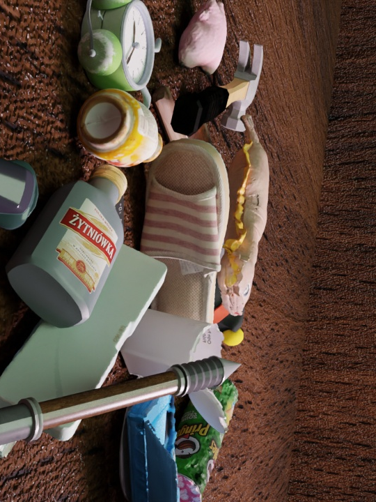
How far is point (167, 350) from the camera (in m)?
0.651
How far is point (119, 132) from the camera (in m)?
0.565
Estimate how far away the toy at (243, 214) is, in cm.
84.0
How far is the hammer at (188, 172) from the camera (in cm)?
85.9
